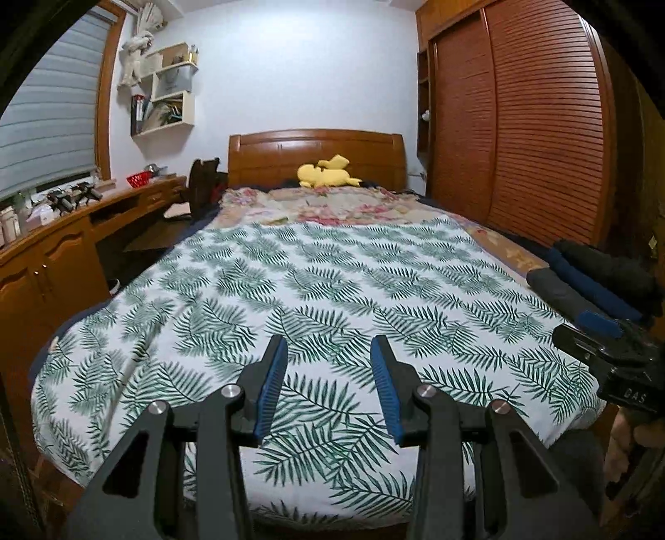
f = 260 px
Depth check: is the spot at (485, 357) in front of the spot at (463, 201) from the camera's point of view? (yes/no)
Yes.

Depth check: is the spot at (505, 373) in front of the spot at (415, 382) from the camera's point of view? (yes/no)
No.

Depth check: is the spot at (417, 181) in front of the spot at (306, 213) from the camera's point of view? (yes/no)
No.

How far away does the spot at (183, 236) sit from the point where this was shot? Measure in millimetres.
1018

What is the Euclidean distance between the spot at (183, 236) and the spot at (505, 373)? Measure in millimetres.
1230

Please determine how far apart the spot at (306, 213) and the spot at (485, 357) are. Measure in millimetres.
1153

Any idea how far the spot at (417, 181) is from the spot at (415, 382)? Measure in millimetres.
2388

